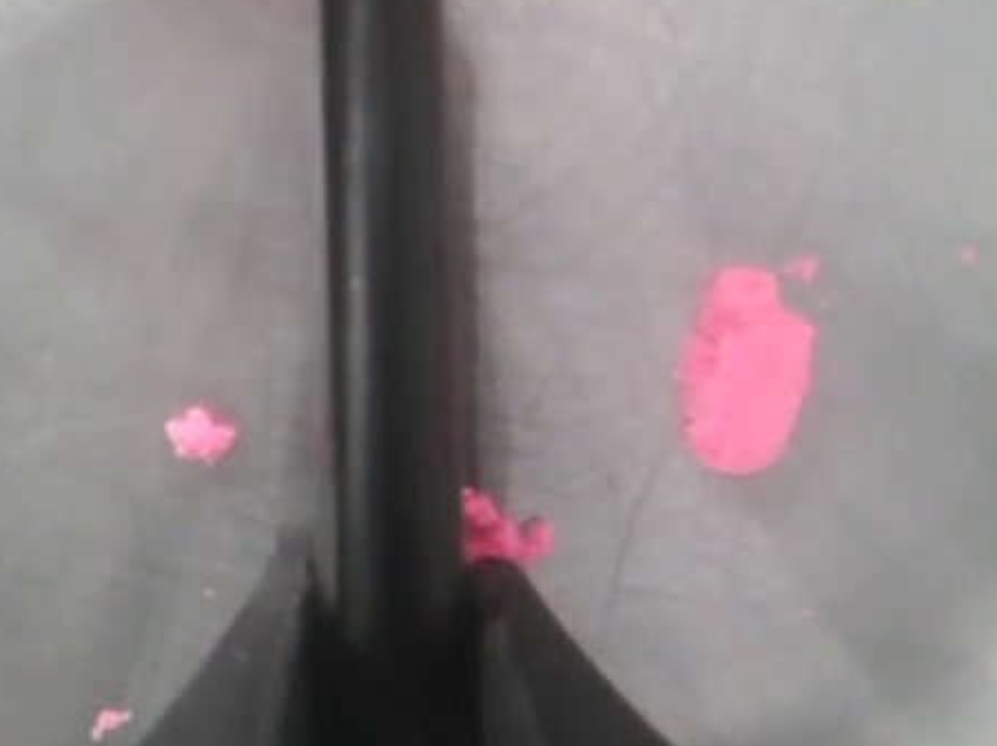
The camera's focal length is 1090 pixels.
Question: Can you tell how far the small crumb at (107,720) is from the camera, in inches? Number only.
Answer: 4.9

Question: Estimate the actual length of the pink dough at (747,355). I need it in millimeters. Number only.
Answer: 21

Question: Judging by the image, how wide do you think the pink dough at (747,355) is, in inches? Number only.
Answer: 0.5

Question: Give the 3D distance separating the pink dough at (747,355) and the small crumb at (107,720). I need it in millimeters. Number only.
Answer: 82

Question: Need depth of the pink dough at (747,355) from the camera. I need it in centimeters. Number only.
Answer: 11.5

